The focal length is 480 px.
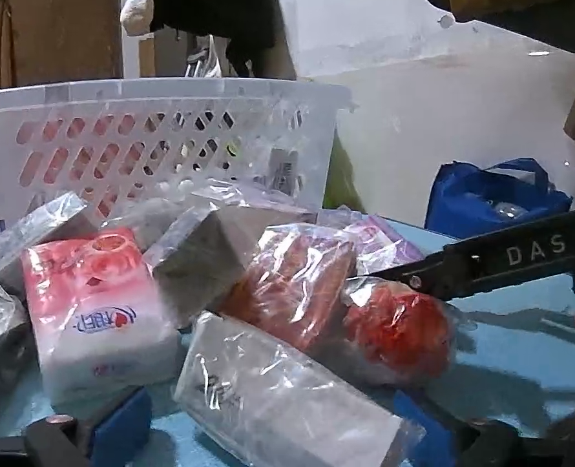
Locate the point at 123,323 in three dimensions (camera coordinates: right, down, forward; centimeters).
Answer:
(-5.9, 3.1, 16.4)

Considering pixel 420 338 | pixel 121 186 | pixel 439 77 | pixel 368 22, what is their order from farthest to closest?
pixel 368 22, pixel 439 77, pixel 121 186, pixel 420 338

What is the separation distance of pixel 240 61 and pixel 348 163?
1.686 ft

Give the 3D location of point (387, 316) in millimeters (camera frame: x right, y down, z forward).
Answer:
(34, 27, 158)

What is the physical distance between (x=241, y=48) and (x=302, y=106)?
119.4 cm

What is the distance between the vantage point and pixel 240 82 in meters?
0.296

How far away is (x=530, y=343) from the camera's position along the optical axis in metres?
0.209

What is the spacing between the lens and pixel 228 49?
1.396 metres

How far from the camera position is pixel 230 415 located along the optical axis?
12.6 cm

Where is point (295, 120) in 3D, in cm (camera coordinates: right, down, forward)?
(0.6, -7.8, 32.7)

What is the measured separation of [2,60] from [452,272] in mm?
2838

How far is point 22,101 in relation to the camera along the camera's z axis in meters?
0.252

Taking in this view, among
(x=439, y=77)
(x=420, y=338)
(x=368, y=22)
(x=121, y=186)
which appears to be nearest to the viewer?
(x=420, y=338)

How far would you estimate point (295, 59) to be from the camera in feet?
4.481

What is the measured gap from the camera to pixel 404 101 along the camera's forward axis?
1.002 metres

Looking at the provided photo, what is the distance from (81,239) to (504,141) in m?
0.774

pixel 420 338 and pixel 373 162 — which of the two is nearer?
pixel 420 338

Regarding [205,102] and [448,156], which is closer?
[205,102]

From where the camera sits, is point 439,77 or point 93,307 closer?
point 93,307

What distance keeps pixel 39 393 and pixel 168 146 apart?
18.1cm

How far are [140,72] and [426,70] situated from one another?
92.35 inches

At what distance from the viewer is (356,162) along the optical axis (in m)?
1.187

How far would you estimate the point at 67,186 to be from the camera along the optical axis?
0.921 ft
